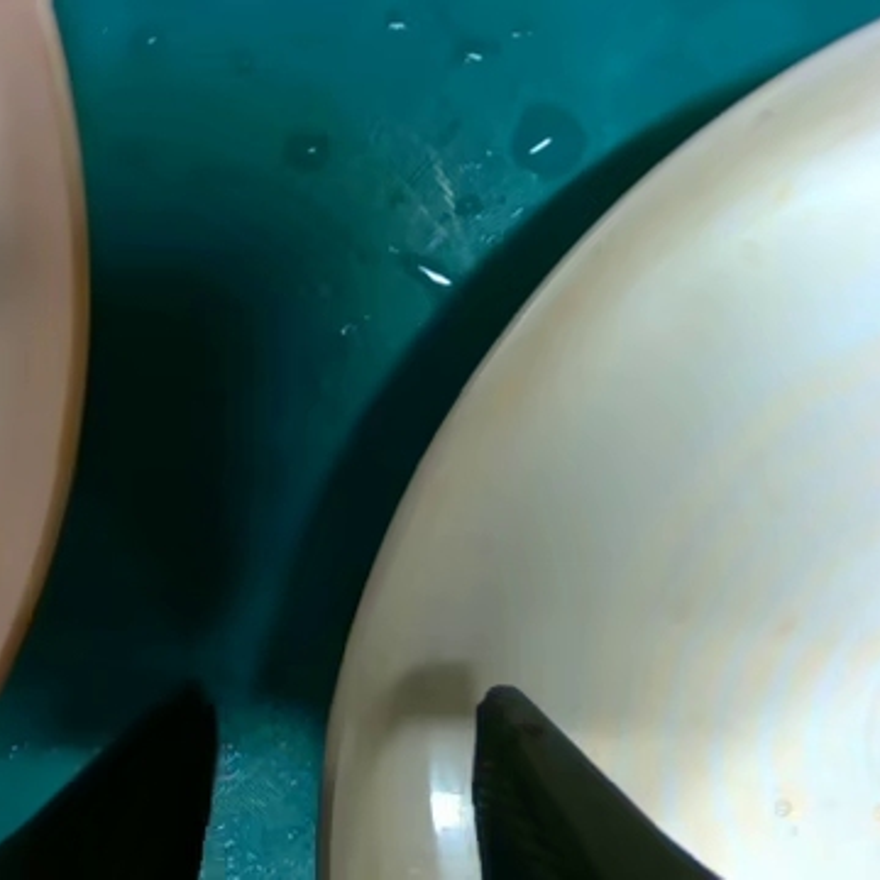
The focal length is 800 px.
**Within 30 mm, is the end effector aimed at the plate @ (759, 536)?
1) Yes
2) No**
2

**How far should the end effector advance along its axis to be level with the plate @ (759, 536)?**
17 mm.

